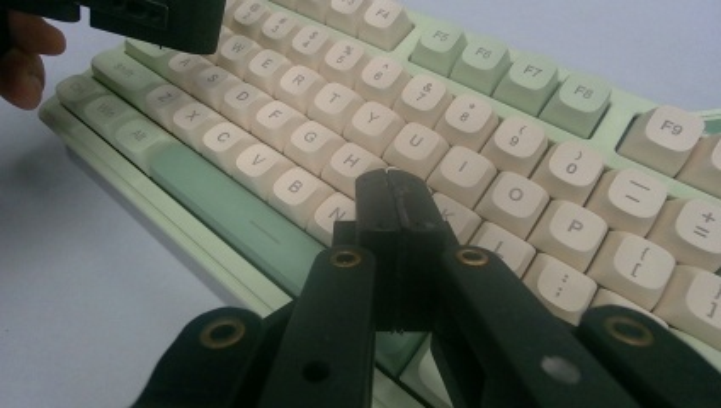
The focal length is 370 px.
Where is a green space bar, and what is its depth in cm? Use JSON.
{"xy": [274, 243], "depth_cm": 11.7}
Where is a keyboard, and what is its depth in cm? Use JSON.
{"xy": [344, 89], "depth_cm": 14.4}
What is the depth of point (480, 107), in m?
0.130
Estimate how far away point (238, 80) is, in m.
0.157
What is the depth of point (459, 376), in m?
0.066
